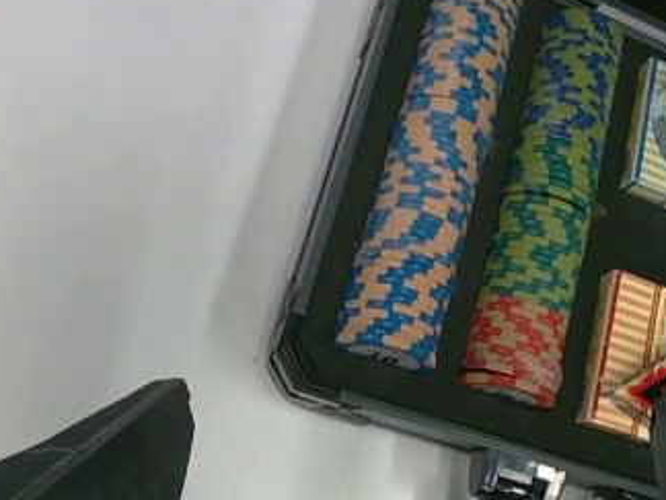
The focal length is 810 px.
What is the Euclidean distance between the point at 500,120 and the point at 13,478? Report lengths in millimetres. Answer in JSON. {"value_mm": 274}
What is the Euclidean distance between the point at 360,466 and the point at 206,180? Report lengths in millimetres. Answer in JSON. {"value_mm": 139}
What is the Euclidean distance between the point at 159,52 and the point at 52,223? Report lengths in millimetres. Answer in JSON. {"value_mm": 90}
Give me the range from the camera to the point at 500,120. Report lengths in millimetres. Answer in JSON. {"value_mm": 337}
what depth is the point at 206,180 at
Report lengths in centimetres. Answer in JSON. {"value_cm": 35.6}
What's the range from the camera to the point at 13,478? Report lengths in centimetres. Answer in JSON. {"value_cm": 10.0}
